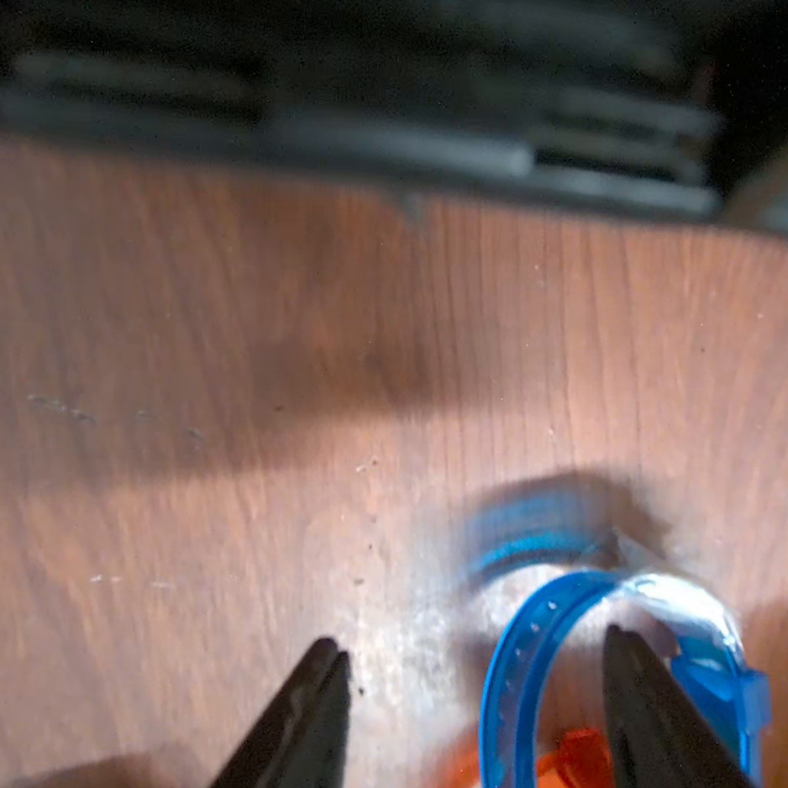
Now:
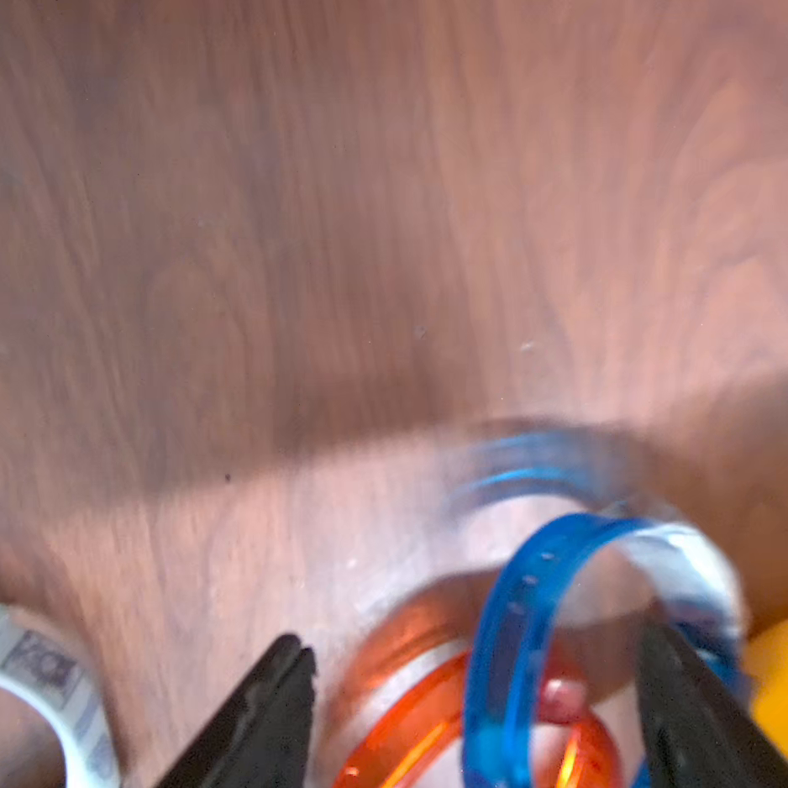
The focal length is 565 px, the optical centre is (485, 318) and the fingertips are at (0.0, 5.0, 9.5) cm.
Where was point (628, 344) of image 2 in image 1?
[719, 562]
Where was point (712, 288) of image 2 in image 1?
out of view
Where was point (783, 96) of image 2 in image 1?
out of view
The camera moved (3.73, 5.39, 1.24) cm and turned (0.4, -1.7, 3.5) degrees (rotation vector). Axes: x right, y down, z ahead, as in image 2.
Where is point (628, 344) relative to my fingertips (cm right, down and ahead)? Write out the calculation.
Same point in image 1: (719, 562)
Lens distortion: small
Without the rotation = (719, 562) rotated by (-0.4, 1.7, -3.5) degrees = (755, 554)
Disparity in y = 554 − 344 = 210 px
Pixels from centre = 554 − 318 = 236 px
Depth = (focal length × move down − pixels from centre × move ahead) ÷ disparity = (565 × 5.39 − 236 × 1.24) ÷ 210 = (3045.35 − 292.64) ÷ 210 = 2752.71 ÷ 210 = 13.1 cm
Right of the camera = (x − centre x) × depth ÷ focal length = (628 − 485) × 13.1 ÷ 565 = 3.3 cm
Down from the camera = (y − centre y) × depth ÷ focal length = (344 − 318) × 13.1 ÷ 565 = 0.6 cm
Offset = (right, down, depth) − fingertips = (3.3, 0.6, 13.1) − (0.0, 5.0, 9.5) = (3.3, -4.4, 3.6) cm
Between the fingers? no
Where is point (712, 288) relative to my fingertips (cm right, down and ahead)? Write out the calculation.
Same point in image 1: out of view, so can't triangulate
Estimated depth ≈ 14.4 cm
Right of the camera = (x − centre x) × depth ÷ focal length = (712 − 485) × 14.4 ÷ 565 = 5.8 cm
Down from the camera = (y − centre y) × depth ÷ focal length = (288 − 318) × 14.4 ÷ 565 = -0.8 cm
Offset = (right, down, depth) − fingertips = (5.8, -0.8, 14.4) − (0.0, 5.0, 9.5) = (5.8, -5.8, 4.9) cm
Between the fingers? no
